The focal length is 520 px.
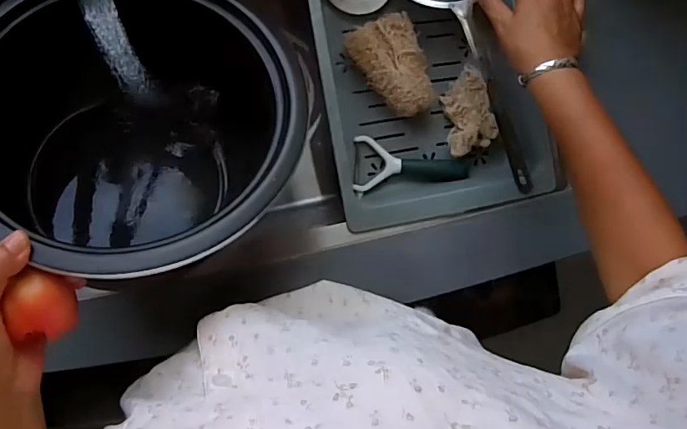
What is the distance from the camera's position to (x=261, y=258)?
62.0cm

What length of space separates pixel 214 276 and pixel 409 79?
32.1 centimetres

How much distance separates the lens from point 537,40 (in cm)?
40.9

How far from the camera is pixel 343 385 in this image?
253 mm

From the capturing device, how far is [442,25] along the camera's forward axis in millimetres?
610

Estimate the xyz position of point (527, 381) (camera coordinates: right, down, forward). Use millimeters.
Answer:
(105, 97, 273)

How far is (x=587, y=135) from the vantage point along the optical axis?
1.247 ft

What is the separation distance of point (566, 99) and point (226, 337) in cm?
32.4

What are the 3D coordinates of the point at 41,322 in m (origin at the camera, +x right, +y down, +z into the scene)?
(-0.187, 0.069, 0.275)

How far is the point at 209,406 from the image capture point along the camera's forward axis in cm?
27.9

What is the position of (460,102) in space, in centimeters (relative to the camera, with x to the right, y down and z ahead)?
(14.2, -13.6, 60.6)

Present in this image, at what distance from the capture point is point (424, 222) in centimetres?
55.4

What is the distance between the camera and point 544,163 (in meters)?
0.563

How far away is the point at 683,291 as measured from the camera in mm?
290
